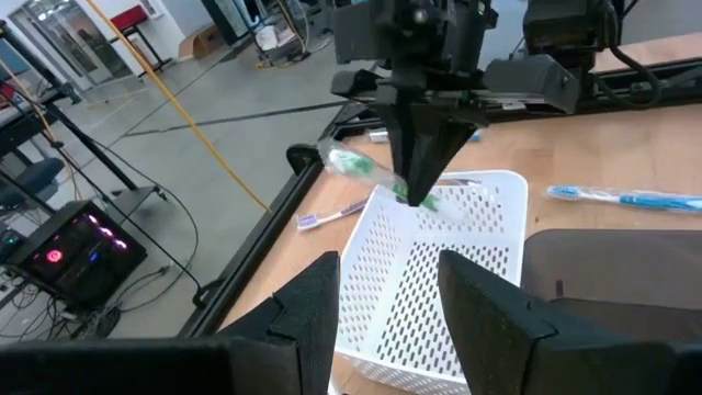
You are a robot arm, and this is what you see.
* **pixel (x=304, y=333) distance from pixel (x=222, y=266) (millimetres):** 1950
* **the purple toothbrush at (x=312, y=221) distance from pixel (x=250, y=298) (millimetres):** 128
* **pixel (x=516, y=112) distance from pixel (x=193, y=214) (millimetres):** 2308
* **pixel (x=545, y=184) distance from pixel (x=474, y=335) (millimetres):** 370
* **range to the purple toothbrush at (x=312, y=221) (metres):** 0.490
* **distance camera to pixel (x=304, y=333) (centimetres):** 6.3
